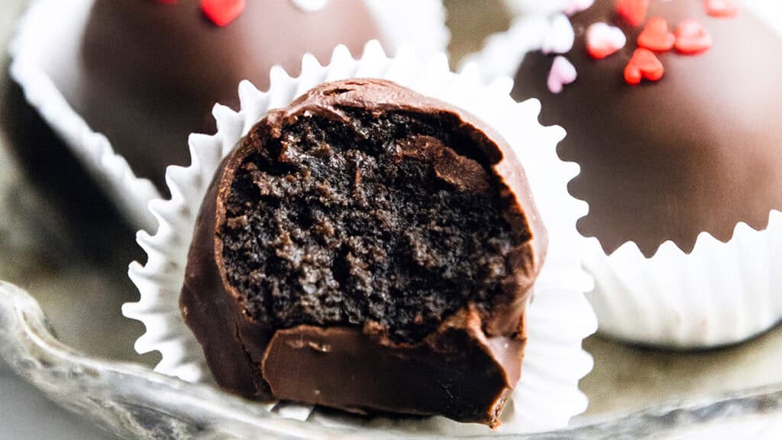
> Given 2 inches, is the bitten chocolate truffle at (368, 258) nearer the camera than that? Return a boolean.
False
> Give me the depth of the white paper cupcake liner at (435, 81).
5.0 inches
> Give me the depth of the spot at pixel (37, 59).
5.7 inches
> Between the white paper cupcake liner at (435, 81) and the bitten chocolate truffle at (368, 258), how far is it?
1.1 inches
> Let me know the depth of the spot at pixel (385, 368).
4.2 inches
> Which of the two, the spot at pixel (234, 266) or the spot at pixel (722, 338), is further from the camera?
The spot at pixel (722, 338)
> Find the real distance, not the image one, between the spot at pixel (385, 368) and the spot at pixel (37, 59).
2.7 inches
